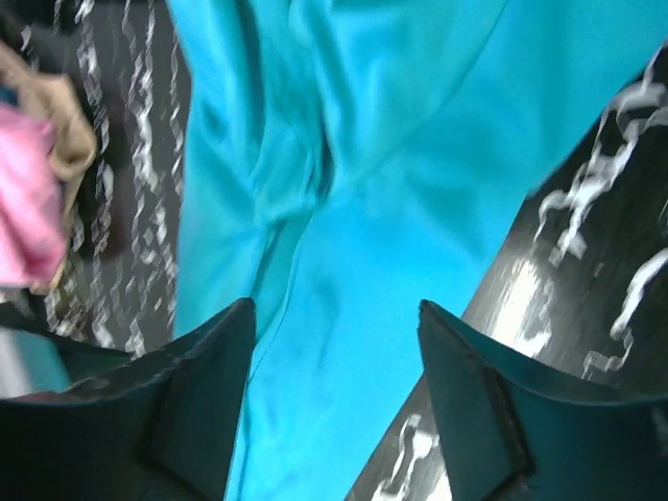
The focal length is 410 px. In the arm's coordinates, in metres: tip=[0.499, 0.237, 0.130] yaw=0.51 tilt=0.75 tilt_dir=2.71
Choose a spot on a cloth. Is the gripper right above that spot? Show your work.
Cloth: pixel (33, 245)
Spot straight below the gripper: (419, 243)
Offset right in the image ≈ -0.373 m
Offset up in the image ≈ -0.040 m
Image right, in the arm's axes = (cos(yaw), sin(yaw)) = (cos(0.51), sin(0.51)) = (0.873, 0.488)
Image up, in the arm's axes = (-sin(yaw), cos(yaw)) = (-0.488, 0.873)
Move = offset right × image right + offset up × image up = -0.373 × (0.873, 0.488) + (-0.040) × (-0.488, 0.873) = (-0.306, -0.217) m
Goal = tip + move = (0.499, 0.237) + (-0.306, -0.217) = (0.193, 0.020) m
Length of the move = √((-0.306)² + (-0.217)²) = 0.375 m
Lined up (within 0.02 m)? 0.375 ≥ 0.02, so no
